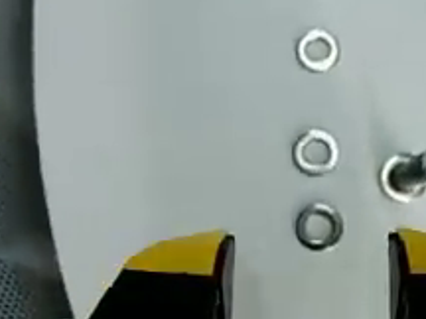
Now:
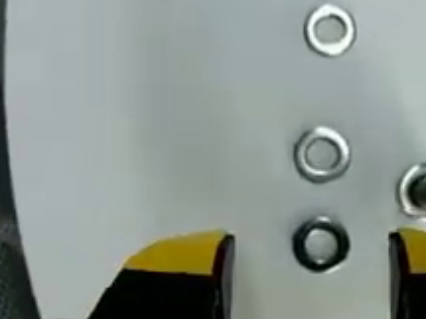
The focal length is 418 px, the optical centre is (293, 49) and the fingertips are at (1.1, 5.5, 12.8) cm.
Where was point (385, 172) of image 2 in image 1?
[370, 165]
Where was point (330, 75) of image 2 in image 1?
[319, 88]
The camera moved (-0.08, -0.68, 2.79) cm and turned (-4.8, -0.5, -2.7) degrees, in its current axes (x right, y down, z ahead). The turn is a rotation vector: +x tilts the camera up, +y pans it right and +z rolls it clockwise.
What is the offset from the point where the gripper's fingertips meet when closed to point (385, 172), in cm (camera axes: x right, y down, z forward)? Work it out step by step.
In image 1: (370, 165)
Lens distortion: small
Without the rotation = (370, 165) rotated by (4.8, 0.5, 2.7) degrees = (368, 132)
Parallax in y = 132 − 172 = -40 px
Pixels from centre = 132 − 49 = 83 px
Depth = (focal length × move down − pixels from centre × move ahead) / parallax = (418 × (-0.68) − 83 × 2.79) / (-40) = (-284.24 − 231.57) / (-40) = -515.81 / (-40) = 12.9 cm
Right of the camera ≈ 3.0 cm
Down from the camera ≈ 4.0 cm
Offset = (right, down, depth) − fingertips = (3.0, 4.0, 12.9) − (1.1, 5.5, 12.8) = (1.9, -1.5, 0.1) cm
Would closing now pinch that exact spot? maybe
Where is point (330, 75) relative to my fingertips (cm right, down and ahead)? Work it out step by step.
In image 1: (319, 88)
Lens distortion: small
Without the rotation = (319, 88) rotated by (4.8, 0.5, 2.7) degrees = (322, 54)
Parallax in y = 54 − 75 = -21 px
Pixels from centre = 54 − 49 = 5 px
Depth = (focal length × move down − pixels from centre × move ahead) / parallax = (418 × (-0.68) − 5 × 2.79) / (-21) = (-284.24 − 13.95) / (-21) = -298.19 / (-21) = 14.2 cm
Right of the camera = (x − centre x) × depth / focal length = (330 − 293) × 14.2 / 418 = 1.3 cm
Down from the camera = (y − centre y) × depth / focal length = (75 − 49) × 14.2 / 418 = 0.9 cm
Offset = (right, down, depth) − fingertips = (1.3, 0.9, 14.2) − (1.1, 5.5, 12.8) = (0.2, -4.6, 1.4) cm
Would closing now pinch that exact spot? no
